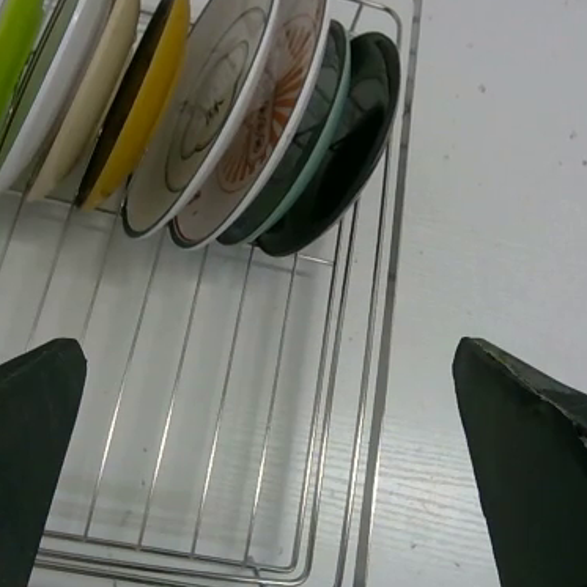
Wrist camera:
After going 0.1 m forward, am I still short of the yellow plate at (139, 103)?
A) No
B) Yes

B

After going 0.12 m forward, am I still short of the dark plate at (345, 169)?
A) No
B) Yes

B

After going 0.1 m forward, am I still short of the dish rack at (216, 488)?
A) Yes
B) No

B

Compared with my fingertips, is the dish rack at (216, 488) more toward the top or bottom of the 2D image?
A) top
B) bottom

B

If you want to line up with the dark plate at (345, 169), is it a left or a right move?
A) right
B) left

A

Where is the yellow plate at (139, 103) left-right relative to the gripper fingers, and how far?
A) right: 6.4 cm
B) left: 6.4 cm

B

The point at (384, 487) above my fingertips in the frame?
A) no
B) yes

A

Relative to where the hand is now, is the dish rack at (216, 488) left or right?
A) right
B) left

B

